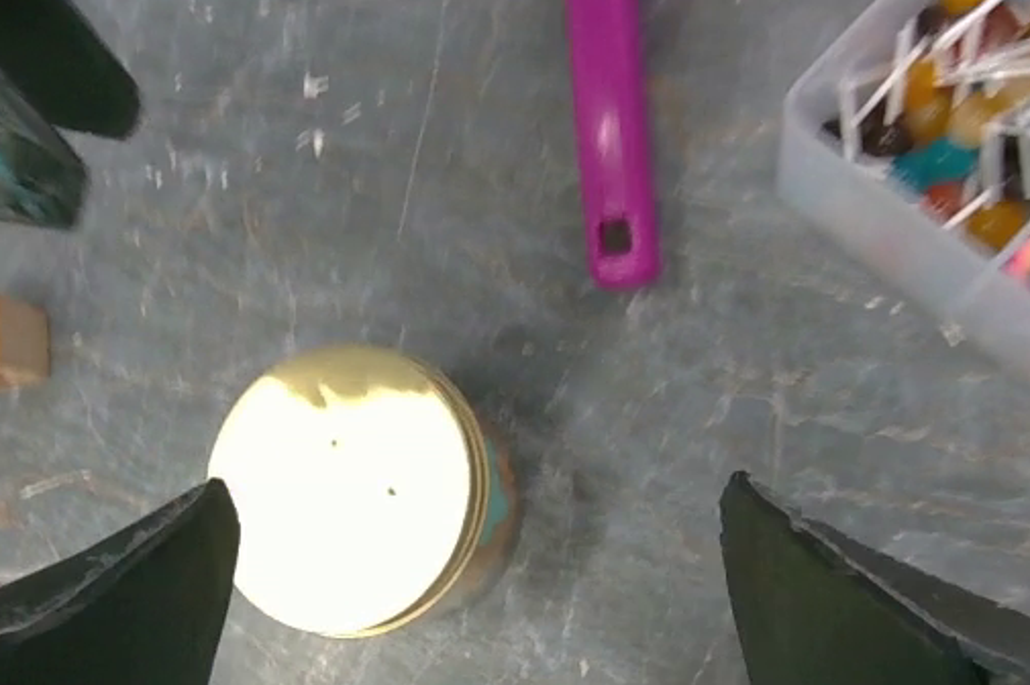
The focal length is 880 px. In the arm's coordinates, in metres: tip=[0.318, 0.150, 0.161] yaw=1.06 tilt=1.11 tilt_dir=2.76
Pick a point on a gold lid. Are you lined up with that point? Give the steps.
Gold lid: pixel (343, 459)
Going straight down, the gripper lands at: (596, 540)
Gap right in the picture: about -0.062 m
Gap up in the picture: about 0.021 m
Picture right, in the arm's axes = (cos(yaw), sin(yaw)) = (cos(1.06), sin(1.06)) = (0.489, 0.872)
Picture up, in the arm's axes = (-sin(yaw), cos(yaw)) = (-0.872, 0.489)
Move = gap right * picture right + gap up * picture up = -0.062 * (0.489, 0.872) + 0.021 * (-0.872, 0.489) = (-0.049, -0.044) m
Goal = tip + move = (0.318, 0.150) + (-0.049, -0.044) = (0.269, 0.106) m
Length of the move = sqrt((-0.049)^2 + (-0.044)^2) = 0.066 m
Lined up (within 0.02 m)? 0.066 >= 0.02, so no
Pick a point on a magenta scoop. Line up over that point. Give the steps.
Magenta scoop: pixel (608, 153)
Going straight down, the gripper lands at: (596, 540)
Gap right in the picture: about 0.012 m
Gap up in the picture: about 0.122 m
Picture right, in the arm's axes = (cos(yaw), sin(yaw)) = (cos(1.06), sin(1.06)) = (0.489, 0.872)
Picture up, in the arm's axes = (-sin(yaw), cos(yaw)) = (-0.872, 0.489)
Move = gap right * picture right + gap up * picture up = 0.012 * (0.489, 0.872) + 0.122 * (-0.872, 0.489) = (-0.101, 0.070) m
Goal = tip + move = (0.318, 0.150) + (-0.101, 0.070) = (0.217, 0.220) m
Length of the move = sqrt((-0.101)^2 + 0.070^2) = 0.123 m
Lined up before the move (within 0.02 m)? 0.123 >= 0.02, so no
